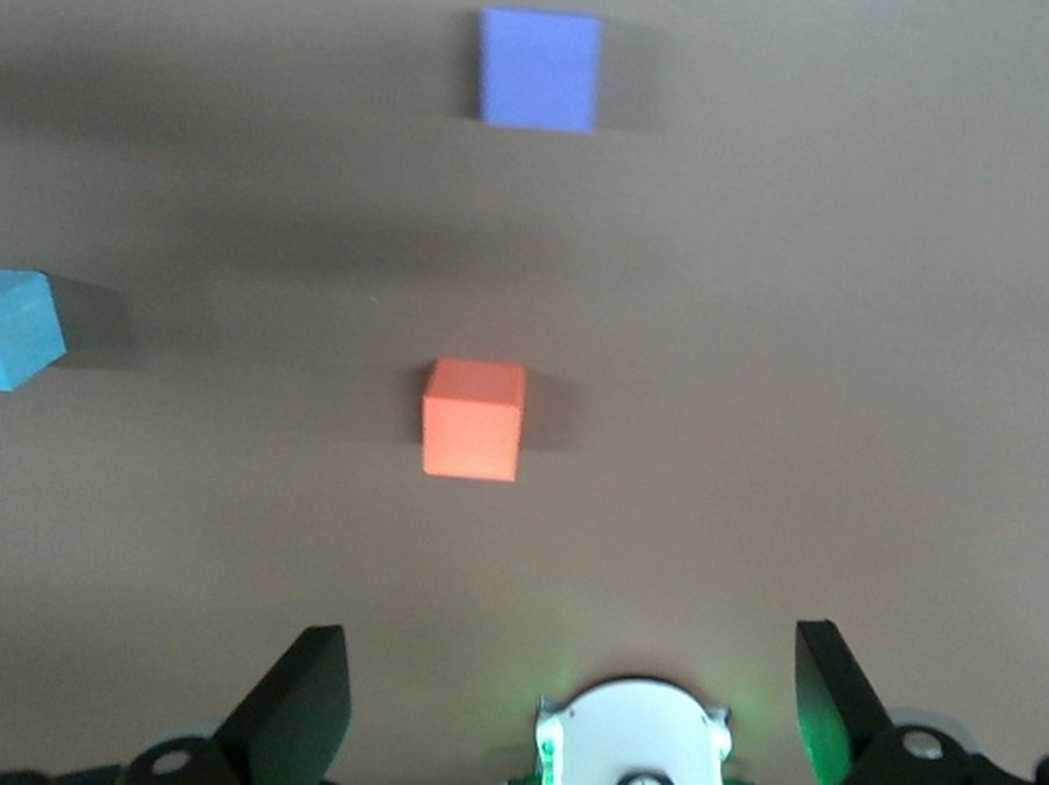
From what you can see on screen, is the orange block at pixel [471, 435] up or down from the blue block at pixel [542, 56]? Down.
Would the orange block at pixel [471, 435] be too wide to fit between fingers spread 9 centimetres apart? No.
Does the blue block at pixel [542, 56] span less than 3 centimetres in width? No.
